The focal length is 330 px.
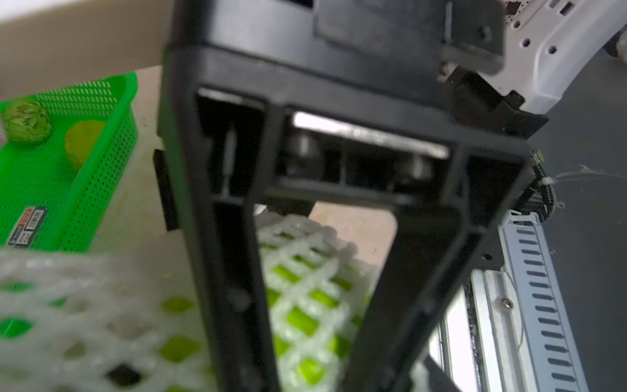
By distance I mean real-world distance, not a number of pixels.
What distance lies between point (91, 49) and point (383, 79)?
63 millimetres

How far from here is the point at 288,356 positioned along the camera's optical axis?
0.262 ft

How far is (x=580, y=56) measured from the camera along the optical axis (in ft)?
0.865

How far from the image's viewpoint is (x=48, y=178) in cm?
42.6

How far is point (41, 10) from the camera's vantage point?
0.174 feet

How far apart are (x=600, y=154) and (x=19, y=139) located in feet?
2.542

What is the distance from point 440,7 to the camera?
0.064 metres

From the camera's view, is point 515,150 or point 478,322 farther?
point 478,322

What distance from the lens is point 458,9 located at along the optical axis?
0.219 feet

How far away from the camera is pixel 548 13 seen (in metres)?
0.257

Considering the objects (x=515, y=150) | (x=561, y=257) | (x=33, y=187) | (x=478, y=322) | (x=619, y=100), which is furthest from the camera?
(x=619, y=100)

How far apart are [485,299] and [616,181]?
22.2 centimetres

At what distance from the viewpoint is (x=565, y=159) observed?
45.2 cm

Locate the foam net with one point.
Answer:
(98, 330)

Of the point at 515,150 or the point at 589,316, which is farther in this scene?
the point at 589,316

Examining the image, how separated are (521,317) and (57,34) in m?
0.415

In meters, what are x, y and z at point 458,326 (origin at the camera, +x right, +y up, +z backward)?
(0.136, -0.116, -0.359)

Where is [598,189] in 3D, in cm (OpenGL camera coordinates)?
(32.3, 1.1, -43.3)
